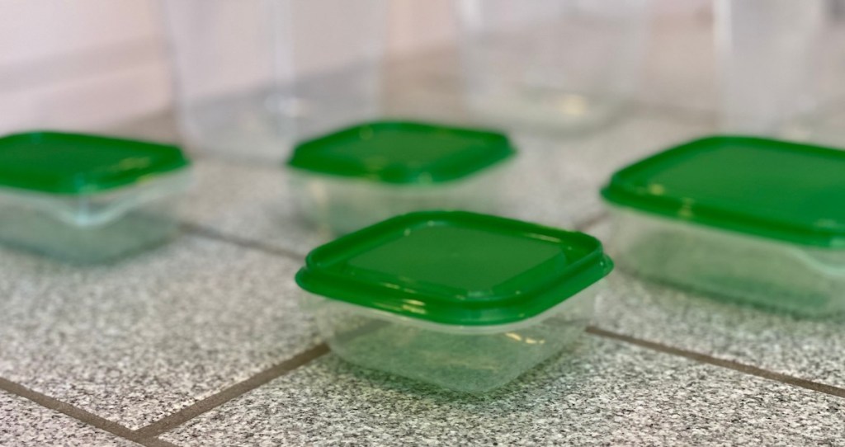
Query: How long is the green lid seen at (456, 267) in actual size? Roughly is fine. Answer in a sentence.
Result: The maximum extent of the green lid seen at (456, 267) is roughly 13 centimetres.
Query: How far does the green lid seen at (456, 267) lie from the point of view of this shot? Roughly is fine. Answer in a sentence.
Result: Seen from the camera, the green lid seen at (456, 267) lies at a depth of 73 centimetres.
